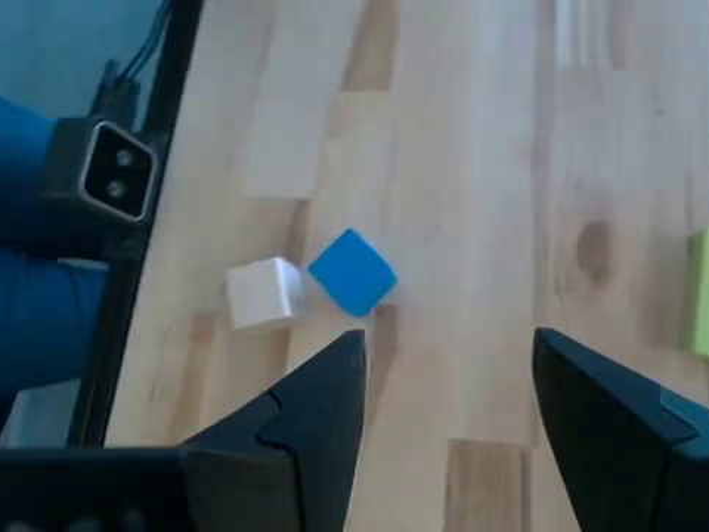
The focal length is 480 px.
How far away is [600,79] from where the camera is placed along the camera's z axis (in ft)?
0.836

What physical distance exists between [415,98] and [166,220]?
164mm

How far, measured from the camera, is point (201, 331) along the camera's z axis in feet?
0.899

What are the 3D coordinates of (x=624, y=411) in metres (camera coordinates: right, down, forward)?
(0.039, 0.021, 0.065)

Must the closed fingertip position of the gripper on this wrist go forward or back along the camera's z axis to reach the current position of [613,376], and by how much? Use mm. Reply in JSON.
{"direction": "back", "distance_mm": 31}

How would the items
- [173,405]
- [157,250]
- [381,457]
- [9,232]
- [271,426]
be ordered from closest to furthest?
[271,426] < [381,457] < [173,405] < [157,250] < [9,232]

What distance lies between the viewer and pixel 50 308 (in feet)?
1.941

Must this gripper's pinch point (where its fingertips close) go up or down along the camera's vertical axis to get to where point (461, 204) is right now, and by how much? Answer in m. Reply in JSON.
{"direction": "up", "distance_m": 0.052}

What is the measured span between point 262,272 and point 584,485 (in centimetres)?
18.6

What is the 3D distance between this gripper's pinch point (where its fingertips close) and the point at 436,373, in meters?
0.140

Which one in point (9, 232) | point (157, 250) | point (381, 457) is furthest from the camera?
point (9, 232)

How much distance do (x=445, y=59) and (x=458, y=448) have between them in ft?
0.714

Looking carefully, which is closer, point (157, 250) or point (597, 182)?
point (597, 182)

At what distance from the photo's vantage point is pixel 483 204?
254 millimetres

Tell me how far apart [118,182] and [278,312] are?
4.57 inches

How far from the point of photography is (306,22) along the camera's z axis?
30.6 cm

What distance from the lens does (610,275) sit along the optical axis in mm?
231

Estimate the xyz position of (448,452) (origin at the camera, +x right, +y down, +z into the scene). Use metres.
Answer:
(0.047, 0.093, 0.232)

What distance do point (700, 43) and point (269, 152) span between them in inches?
9.98

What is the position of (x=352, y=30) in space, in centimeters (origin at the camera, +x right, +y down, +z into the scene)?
(-0.1, -14.6, 29.7)

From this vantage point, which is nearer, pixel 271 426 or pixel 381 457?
pixel 271 426

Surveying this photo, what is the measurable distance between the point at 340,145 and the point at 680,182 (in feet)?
0.612

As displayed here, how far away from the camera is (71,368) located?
0.639 meters

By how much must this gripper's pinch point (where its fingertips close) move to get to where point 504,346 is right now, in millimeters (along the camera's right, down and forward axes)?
(54, 22, 129)

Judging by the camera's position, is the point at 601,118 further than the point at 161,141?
No

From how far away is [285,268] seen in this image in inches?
9.58

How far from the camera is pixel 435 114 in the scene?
0.272 metres
